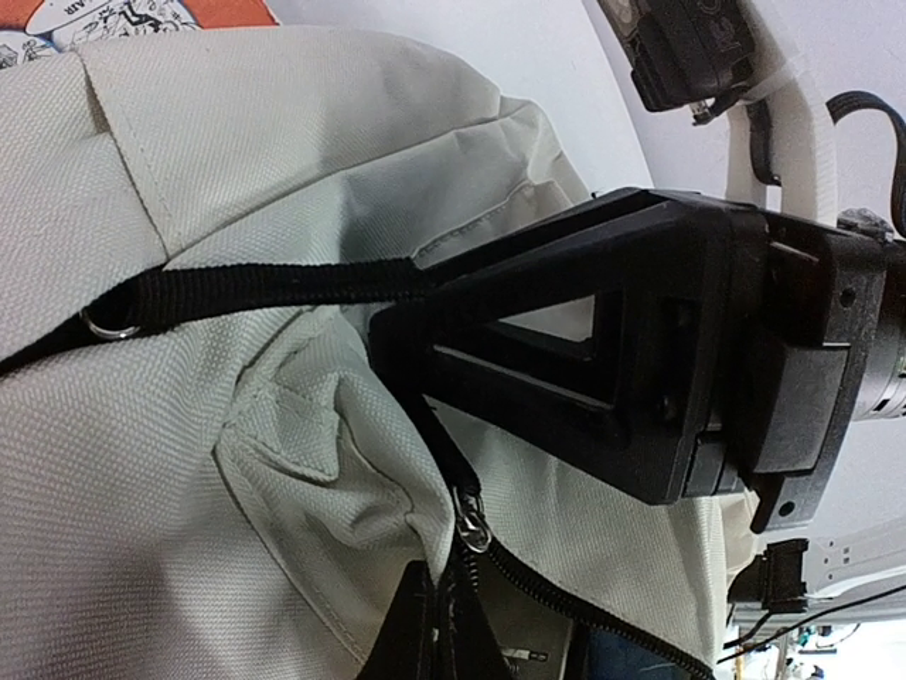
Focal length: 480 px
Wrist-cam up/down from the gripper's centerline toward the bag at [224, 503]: up
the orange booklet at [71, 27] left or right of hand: left
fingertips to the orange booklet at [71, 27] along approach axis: 1.4 inches
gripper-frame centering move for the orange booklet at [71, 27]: 3.4 inches left, 4.7 inches up
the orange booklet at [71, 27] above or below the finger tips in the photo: above
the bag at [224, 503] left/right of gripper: left
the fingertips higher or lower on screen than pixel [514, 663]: higher
